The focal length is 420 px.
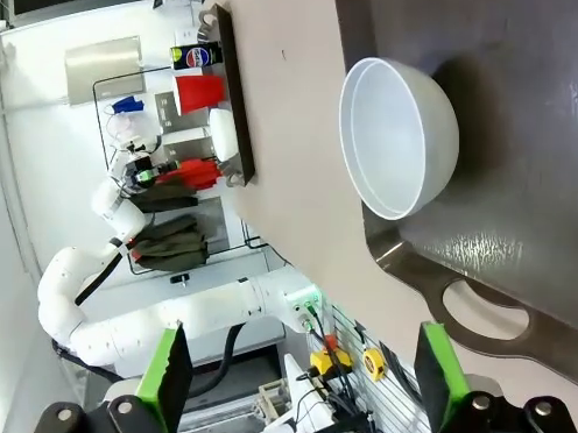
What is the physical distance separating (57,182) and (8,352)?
1568 millimetres

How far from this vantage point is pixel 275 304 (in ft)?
3.430

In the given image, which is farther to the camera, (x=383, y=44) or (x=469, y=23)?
(x=383, y=44)

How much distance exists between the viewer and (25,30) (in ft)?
9.625

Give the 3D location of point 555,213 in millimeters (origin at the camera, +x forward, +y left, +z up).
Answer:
(210, -153, 2)

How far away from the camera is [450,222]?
309 mm

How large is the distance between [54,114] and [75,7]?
97.3cm

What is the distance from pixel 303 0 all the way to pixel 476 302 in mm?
383

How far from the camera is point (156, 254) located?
389.0 centimetres

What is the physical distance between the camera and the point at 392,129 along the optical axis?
324 millimetres

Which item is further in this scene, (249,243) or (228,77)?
(249,243)

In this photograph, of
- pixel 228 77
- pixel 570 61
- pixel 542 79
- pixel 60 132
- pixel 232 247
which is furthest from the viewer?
pixel 232 247

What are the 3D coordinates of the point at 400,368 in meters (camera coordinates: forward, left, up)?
(0.739, -0.208, -0.285)

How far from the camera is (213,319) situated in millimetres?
1016

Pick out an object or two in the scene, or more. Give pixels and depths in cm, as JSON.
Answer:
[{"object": "tray handle", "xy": [488, 320], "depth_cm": 28.1}]

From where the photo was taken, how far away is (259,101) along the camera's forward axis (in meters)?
0.721

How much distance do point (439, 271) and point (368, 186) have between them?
3.60 inches

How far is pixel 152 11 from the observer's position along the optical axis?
131.76 inches
